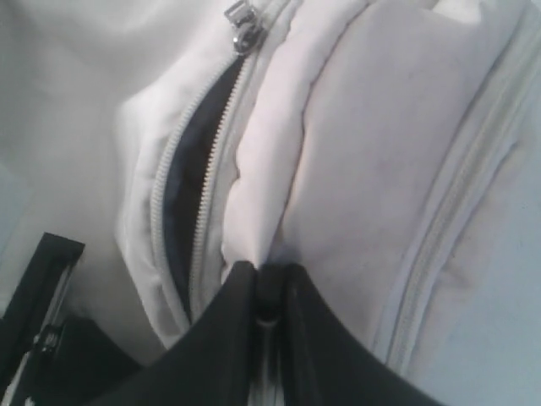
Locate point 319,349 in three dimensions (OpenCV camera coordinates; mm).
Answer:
(9, 30, 75)

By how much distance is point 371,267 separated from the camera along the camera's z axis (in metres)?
0.131

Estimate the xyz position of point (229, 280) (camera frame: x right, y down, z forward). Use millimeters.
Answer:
(-10, 23, 103)

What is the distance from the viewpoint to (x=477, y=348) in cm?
25.2

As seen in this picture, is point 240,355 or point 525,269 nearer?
point 240,355

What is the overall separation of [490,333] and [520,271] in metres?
0.041

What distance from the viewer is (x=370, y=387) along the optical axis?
6.4cm

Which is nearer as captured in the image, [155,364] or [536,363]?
[155,364]

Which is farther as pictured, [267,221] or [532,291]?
[532,291]

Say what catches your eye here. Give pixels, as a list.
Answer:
- zip (202,221)
- metal slider (243,19)

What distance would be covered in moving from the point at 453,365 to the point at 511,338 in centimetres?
3.7

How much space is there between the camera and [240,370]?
70mm

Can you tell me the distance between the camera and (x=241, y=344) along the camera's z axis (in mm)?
77

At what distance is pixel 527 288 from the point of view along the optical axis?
9.87 inches

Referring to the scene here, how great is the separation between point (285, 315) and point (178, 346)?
0.083 feet

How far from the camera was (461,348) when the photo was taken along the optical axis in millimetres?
254

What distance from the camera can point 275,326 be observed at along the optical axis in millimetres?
97

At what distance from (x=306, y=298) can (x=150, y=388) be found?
0.042m
